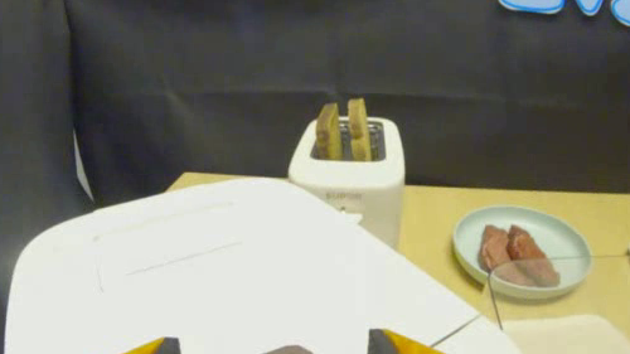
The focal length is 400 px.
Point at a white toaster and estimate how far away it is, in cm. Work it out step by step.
Pixel: (357, 187)
Opposite edges: (289, 174), (402, 184)
Apparent span = √((402 − 289)² + (184 − 174)²) = 113 px
Physical span ≈ 12.3 cm
Distance from the camera = focal length × physical span ÷ apparent span = 400 × 12.3 ÷ 113 = 43.5 cm
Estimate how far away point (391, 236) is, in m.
0.45
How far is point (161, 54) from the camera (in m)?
0.78
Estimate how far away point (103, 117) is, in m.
0.91
